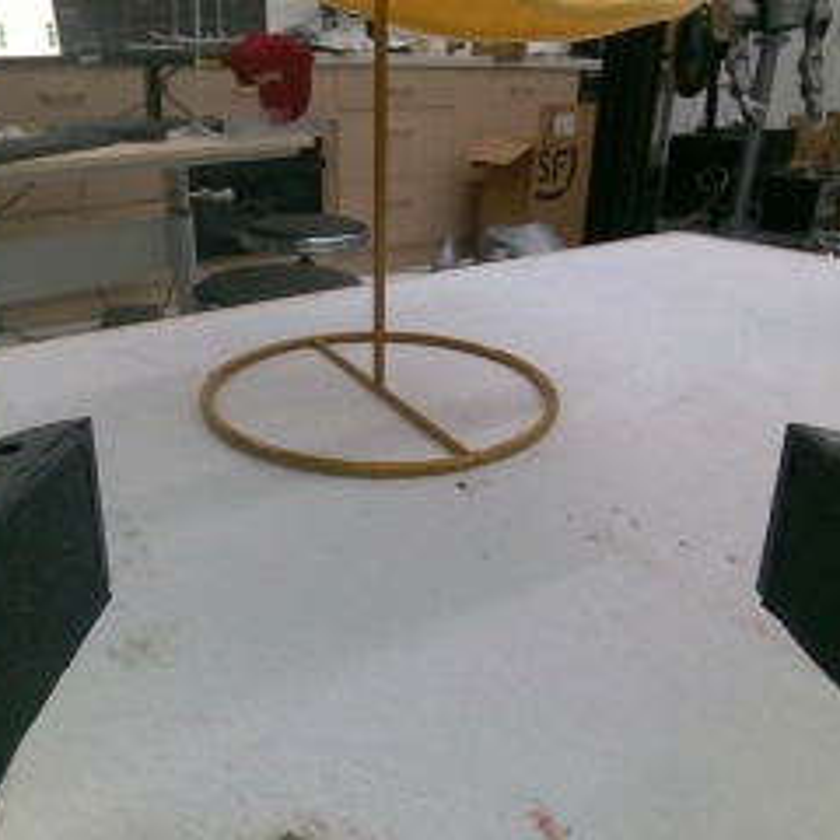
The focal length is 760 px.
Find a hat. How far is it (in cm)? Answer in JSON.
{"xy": [271, 61], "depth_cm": 164.5}
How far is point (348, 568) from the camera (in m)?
0.23
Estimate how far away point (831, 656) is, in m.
0.09
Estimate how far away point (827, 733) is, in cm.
17.0
